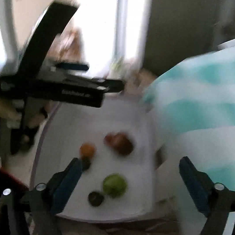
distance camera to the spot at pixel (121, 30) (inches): 42.7
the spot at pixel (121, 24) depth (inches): 41.2
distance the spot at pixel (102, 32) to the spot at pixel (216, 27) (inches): 46.1
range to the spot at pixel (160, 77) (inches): 11.0
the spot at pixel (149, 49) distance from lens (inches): 36.7
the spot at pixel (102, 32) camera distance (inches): 49.6
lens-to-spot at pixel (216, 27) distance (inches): 16.3
